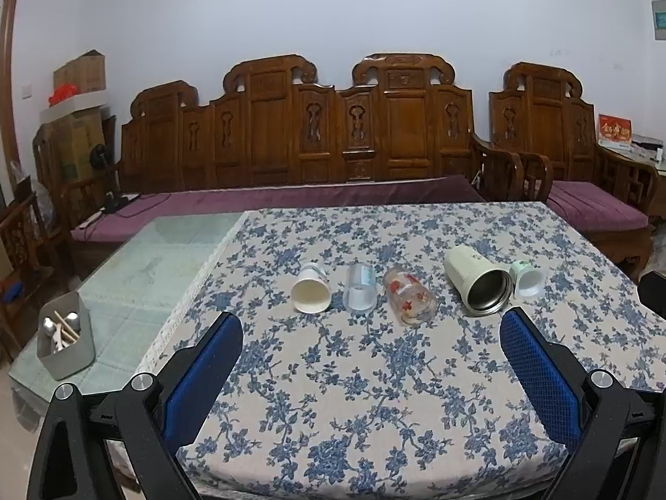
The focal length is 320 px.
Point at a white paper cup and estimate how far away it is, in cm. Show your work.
Pixel: (311, 296)
Edges: (290, 293), (329, 283)
Span in pixels = √((329 - 290)² + (293 - 283)²) = 40 px
Physical span ≈ 7.0 cm
Distance from the camera = focal length · physical span / span in pixels = 320 · 7.0 / 40 = 56.0 cm
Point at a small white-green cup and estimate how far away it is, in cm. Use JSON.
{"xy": [527, 279], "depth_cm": 54.8}
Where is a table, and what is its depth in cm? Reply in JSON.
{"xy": [164, 264], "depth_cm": 69.5}
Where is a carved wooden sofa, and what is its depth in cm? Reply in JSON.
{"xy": [321, 149], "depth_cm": 158.7}
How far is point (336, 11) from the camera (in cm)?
139.9
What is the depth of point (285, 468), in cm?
27.9
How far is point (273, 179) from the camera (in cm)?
161.6
